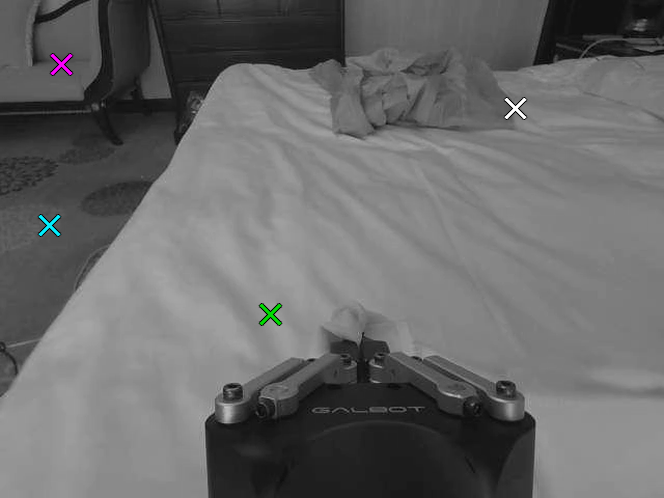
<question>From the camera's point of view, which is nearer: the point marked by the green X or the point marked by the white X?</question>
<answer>The point marked by the green X</answer>
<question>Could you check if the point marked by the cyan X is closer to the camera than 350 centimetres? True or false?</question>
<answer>True</answer>
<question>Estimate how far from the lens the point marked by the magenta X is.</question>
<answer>259.1 centimetres</answer>
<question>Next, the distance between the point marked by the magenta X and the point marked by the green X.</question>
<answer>304.2 centimetres</answer>
